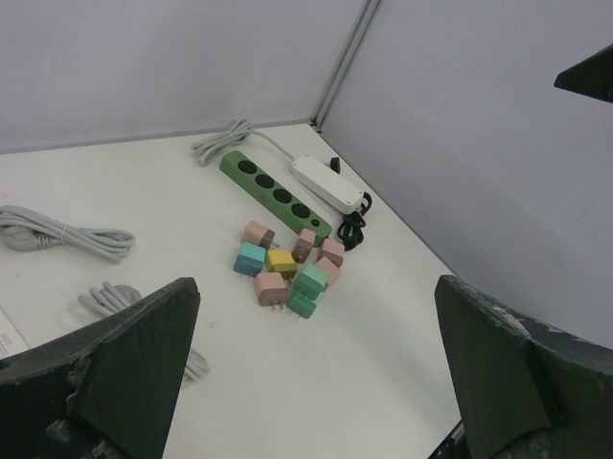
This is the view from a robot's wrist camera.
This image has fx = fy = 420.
1. Which has more distance from the camera: the spot at x=72, y=87 or the spot at x=43, y=223?
The spot at x=72, y=87.
2. delta depth the spot at x=282, y=93 vs the spot at x=364, y=368? Give it in cm. Round it. Write numbers in words.
Thirty-five centimetres.
3. what depth is the spot at x=510, y=199 at
Give it in cm. Round it. Write numbers in words.
Eighty-one centimetres.
4. Can you tell me whether the spot at x=24, y=361 or the spot at x=242, y=418 is closer to the camera?
The spot at x=24, y=361.
